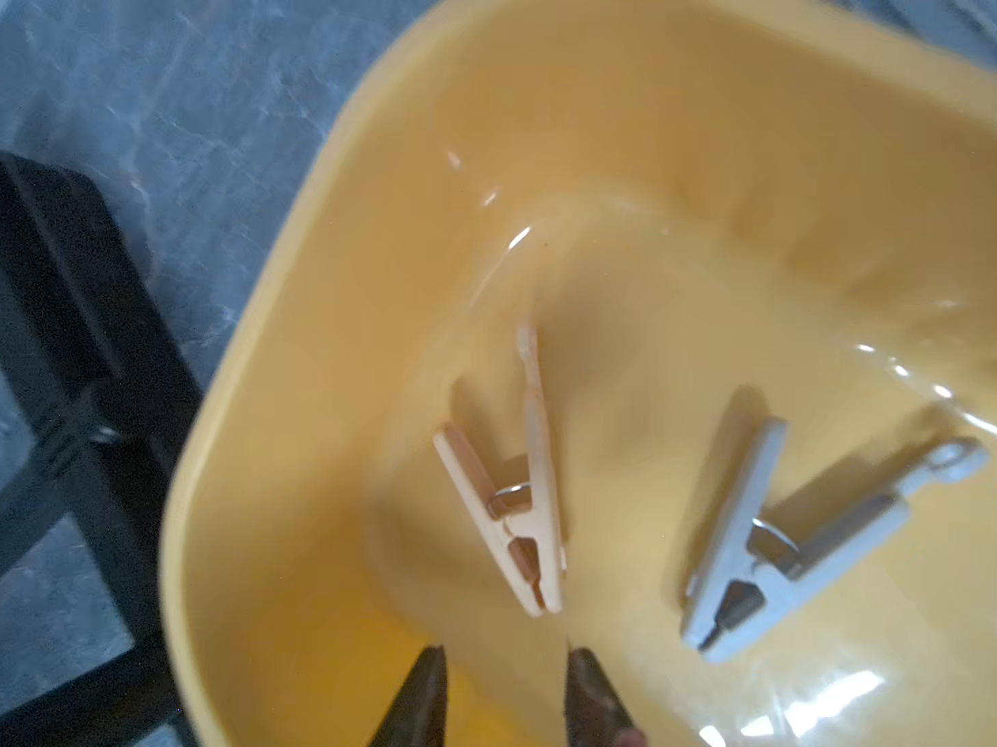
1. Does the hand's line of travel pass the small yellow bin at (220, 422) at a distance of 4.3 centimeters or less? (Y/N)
N
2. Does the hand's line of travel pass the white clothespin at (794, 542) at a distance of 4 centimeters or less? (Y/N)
N
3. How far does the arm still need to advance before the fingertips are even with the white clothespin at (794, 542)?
Around 3.1 centimeters to go.
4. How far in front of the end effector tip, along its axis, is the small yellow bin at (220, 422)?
2.7 centimeters or so.
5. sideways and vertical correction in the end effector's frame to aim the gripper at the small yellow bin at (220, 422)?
Go 6.6 centimeters to the left and 4.0 centimeters up.
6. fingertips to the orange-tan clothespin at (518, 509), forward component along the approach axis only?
The orange-tan clothespin at (518, 509): 4.5 centimeters.
